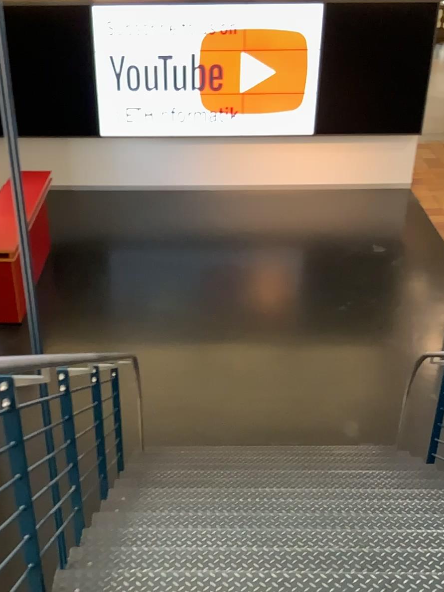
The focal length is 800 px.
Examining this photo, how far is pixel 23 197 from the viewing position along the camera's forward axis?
9.42 feet

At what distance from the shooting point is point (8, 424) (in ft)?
8.20

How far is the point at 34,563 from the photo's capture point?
2.63m

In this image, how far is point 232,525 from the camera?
11.6 ft

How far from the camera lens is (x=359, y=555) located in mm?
3108

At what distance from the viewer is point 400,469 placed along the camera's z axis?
195 inches

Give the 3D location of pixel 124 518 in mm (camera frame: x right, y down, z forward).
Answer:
(-455, 1037, 3667)

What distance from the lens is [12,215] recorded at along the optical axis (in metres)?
2.84

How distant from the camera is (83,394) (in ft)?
12.6

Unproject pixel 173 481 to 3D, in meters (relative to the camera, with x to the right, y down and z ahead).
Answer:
(-0.28, 1.06, 4.51)

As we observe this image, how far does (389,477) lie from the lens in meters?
4.72
